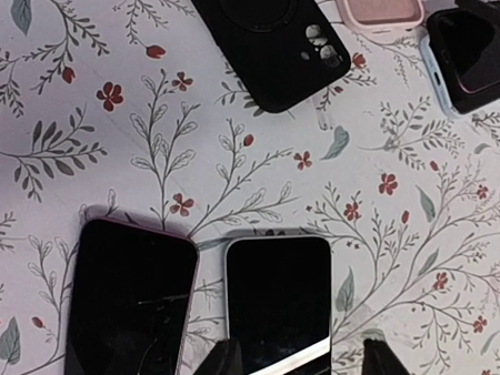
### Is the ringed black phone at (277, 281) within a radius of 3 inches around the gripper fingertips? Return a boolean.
false

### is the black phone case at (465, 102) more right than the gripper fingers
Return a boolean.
true

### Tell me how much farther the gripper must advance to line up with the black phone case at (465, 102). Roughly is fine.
22 centimetres

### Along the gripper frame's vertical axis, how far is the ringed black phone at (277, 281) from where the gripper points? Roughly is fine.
down by 8 centimetres

